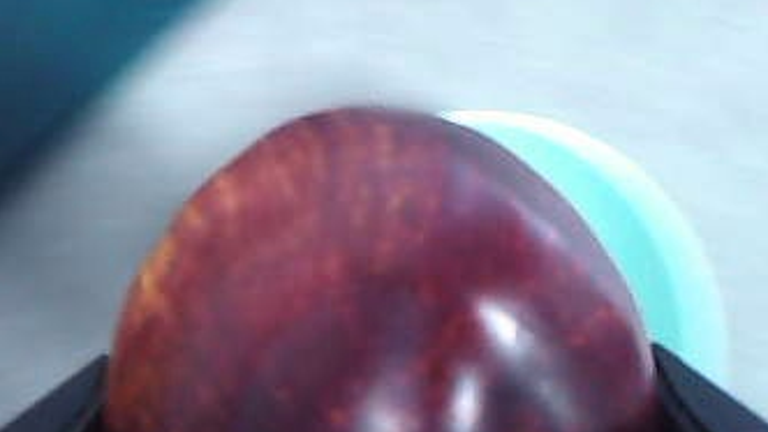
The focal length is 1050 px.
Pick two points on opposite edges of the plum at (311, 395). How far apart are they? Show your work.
Real span ≈ 5.6 cm
Endpoints: (107, 395), (658, 395)
Apparent span = 658 − 107 = 551 px
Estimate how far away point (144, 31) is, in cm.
33.1
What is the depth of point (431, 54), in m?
0.361
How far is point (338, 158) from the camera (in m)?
0.110
